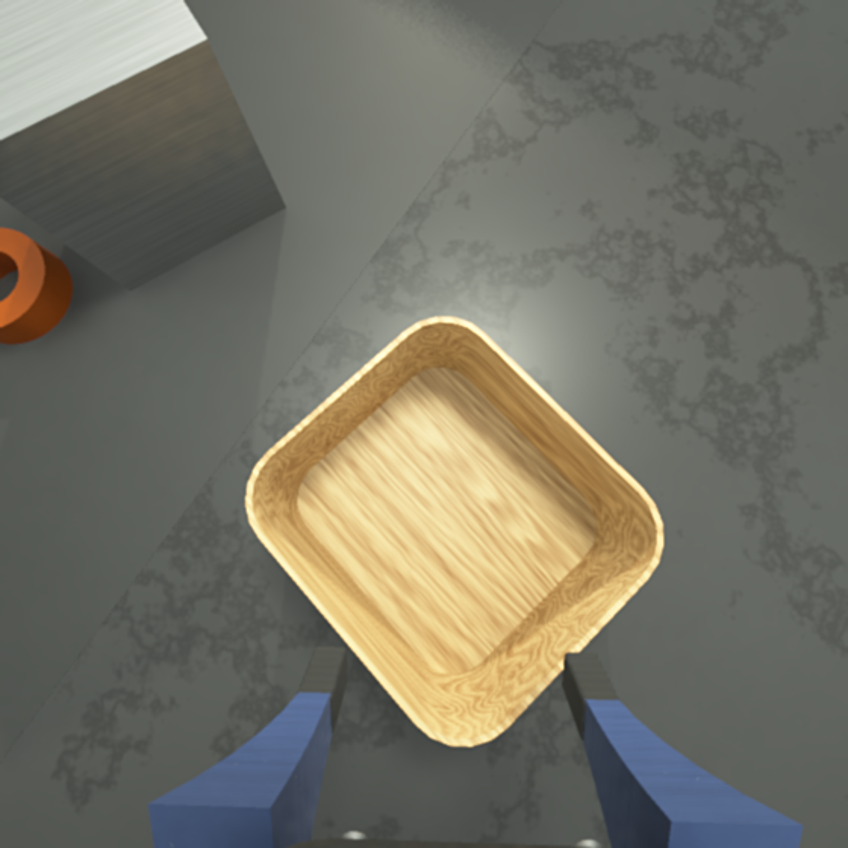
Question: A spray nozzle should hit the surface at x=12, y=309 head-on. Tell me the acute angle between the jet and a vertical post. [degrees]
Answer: 1

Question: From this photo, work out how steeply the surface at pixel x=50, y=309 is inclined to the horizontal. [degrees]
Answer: 90

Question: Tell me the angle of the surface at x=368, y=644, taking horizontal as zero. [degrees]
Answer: 90

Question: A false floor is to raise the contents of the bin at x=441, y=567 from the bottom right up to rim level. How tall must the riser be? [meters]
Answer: 0.06

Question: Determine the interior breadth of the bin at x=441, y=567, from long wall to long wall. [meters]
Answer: 0.11

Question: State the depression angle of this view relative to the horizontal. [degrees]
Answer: 80

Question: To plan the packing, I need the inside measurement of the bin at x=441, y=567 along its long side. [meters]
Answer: 0.13

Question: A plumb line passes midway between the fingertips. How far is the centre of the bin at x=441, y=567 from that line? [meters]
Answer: 0.04

